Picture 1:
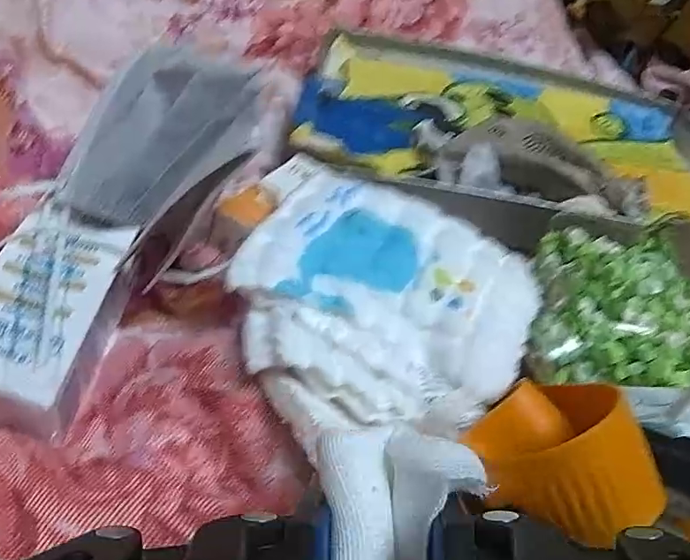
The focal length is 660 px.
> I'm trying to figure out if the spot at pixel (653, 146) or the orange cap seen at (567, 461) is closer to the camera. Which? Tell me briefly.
Should be the orange cap seen at (567, 461).
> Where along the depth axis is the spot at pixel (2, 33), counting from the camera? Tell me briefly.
34.0 cm from the camera.
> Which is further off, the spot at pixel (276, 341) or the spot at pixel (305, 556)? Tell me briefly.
I think the spot at pixel (276, 341).
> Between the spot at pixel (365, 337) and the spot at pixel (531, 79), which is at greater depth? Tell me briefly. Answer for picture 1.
The spot at pixel (531, 79) is more distant.
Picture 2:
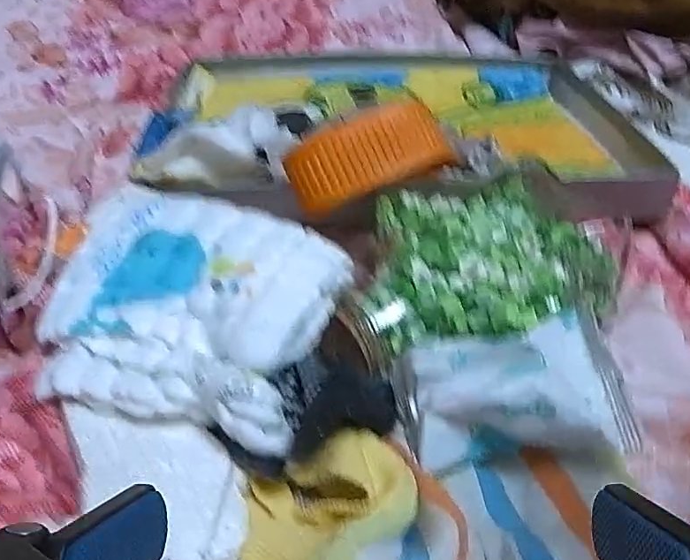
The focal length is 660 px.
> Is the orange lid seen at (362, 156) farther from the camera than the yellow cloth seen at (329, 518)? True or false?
true
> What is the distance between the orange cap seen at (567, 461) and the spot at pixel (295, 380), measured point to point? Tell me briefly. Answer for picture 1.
It's about 9.9 cm.
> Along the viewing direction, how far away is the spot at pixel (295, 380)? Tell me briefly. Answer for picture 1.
I'd estimate 23.3 cm.
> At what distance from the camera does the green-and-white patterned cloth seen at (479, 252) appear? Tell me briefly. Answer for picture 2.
About 33.7 cm.
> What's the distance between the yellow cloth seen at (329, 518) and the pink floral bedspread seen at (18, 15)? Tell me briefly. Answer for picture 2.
About 59.1 cm apart.
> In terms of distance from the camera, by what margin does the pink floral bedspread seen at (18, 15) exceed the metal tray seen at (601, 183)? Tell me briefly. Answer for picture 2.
The pink floral bedspread seen at (18, 15) sits 16.1 cm further back.
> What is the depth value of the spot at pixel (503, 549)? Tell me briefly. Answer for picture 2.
The camera is 20.8 cm from the spot at pixel (503, 549).
